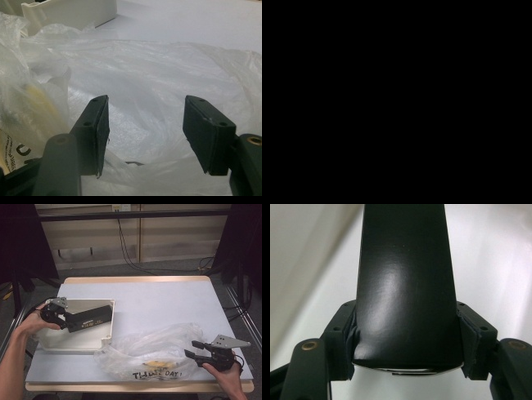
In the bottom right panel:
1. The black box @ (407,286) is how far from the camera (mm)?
Approximately 89 millimeters.
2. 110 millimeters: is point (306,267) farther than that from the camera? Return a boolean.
True
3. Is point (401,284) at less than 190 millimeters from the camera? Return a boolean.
True
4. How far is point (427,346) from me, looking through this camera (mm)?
Approximately 79 millimeters.
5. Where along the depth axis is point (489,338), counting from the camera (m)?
Approximately 0.071 meters.
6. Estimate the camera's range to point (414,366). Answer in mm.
Approximately 76 millimeters.
